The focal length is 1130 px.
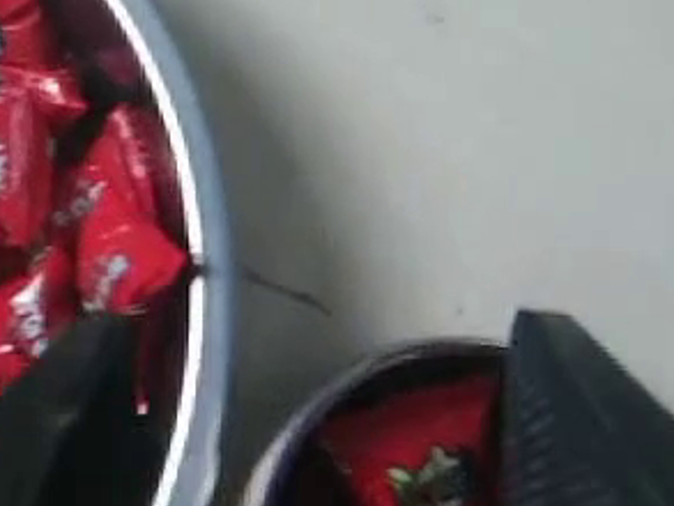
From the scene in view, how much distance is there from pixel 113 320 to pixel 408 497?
0.069 m

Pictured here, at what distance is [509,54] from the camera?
0.263 metres

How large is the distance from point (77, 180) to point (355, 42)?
0.240 ft

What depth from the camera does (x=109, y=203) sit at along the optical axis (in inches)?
8.83

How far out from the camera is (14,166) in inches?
8.86

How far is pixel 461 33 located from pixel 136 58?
8.2cm

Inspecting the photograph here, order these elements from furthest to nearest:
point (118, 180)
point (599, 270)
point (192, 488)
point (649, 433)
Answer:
point (599, 270), point (118, 180), point (192, 488), point (649, 433)

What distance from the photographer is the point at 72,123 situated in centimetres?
23.5

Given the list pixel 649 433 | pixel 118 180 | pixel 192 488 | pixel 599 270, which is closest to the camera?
pixel 649 433

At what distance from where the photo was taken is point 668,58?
26.4cm

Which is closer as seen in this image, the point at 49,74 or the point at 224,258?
the point at 224,258

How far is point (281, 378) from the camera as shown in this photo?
9.70 inches

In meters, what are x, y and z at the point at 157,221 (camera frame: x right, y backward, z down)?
(-0.036, -0.225, -0.006)

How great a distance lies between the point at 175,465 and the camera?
20.4 cm

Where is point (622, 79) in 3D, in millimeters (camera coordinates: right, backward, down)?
(67, -263, -40)

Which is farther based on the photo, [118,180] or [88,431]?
[118,180]

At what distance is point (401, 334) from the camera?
0.250m

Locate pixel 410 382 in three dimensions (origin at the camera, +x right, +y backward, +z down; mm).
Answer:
(11, -173, 19)

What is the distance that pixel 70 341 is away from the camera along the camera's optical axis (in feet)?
0.356

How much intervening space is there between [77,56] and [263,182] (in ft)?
0.163

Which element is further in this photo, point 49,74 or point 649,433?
point 49,74

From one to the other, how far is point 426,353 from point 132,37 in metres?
0.092

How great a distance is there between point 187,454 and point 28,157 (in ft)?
0.222
